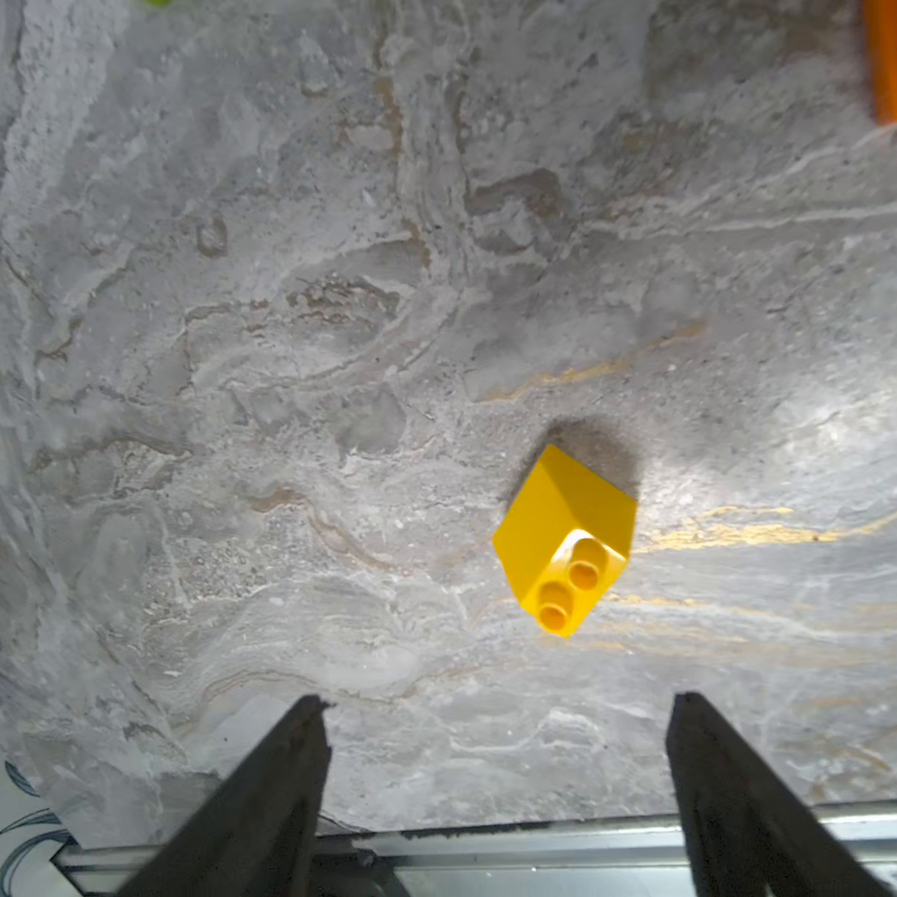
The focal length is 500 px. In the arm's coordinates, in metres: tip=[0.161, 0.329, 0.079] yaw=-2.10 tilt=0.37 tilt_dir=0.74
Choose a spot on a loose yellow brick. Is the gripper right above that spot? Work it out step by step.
Loose yellow brick: pixel (566, 540)
Going straight down, the gripper lands at: (561, 592)
Error right in the picture ≈ 0.000 m
Error up in the picture ≈ 0.015 m
Picture right, in the arm's axes = (cos(yaw), sin(yaw)) = (cos(-2.10), sin(-2.10)) = (-0.505, -0.863)
Picture up, in the arm's axes = (-sin(yaw), cos(yaw)) = (0.863, -0.505)
Move = error right * picture right + error up * picture up = 0.000 * (-0.505, -0.863) + 0.015 * (0.863, -0.505) = (0.013, -0.008) m
Target = tip + move = (0.161, 0.329) + (0.013, -0.008) = (0.174, 0.321) m
Length of the move = sqrt(0.013^2 + (-0.008)^2) = 0.015 m
Lined up (within 0.02 m)? 0.015 < 0.02, so yes
